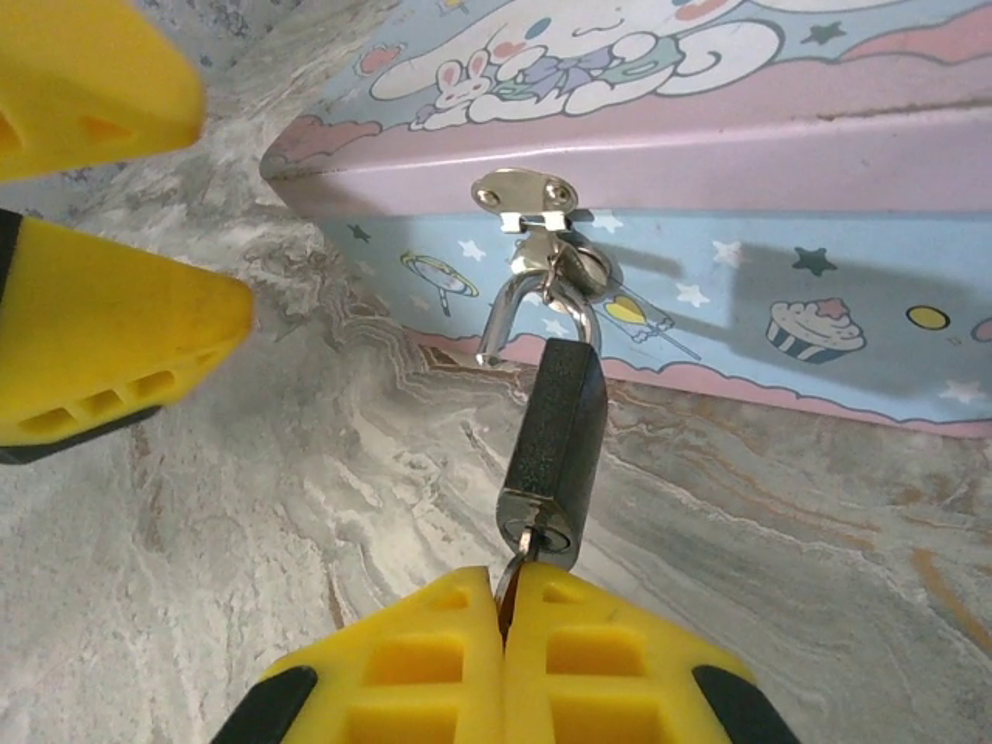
Keeping the camera still, which direction would the tin located at (x=746, y=293) have to move to be centred left-to-right in the image? Answer left or right.
Answer: Left
Compared with the tin located at (x=746, y=293), which side is the hasp located at (x=524, y=192) on in the image, left or right?
Answer: Left
To bring the key located at (x=524, y=551) over to the hasp located at (x=524, y=192), does the robot need to move it down or up in the image?
Answer: Up
with the tin located at (x=746, y=293) as reference, is the key located at (x=524, y=551) up or down in the image
Answer: Down
For the key located at (x=524, y=551), the stationary target, which direction must the tin located at (x=746, y=293) be moved horizontally in the image?
Answer: Left
Would the gripper fingertips undershoot the hasp located at (x=524, y=192) given a forward move of 6.5 cm?
Answer: No
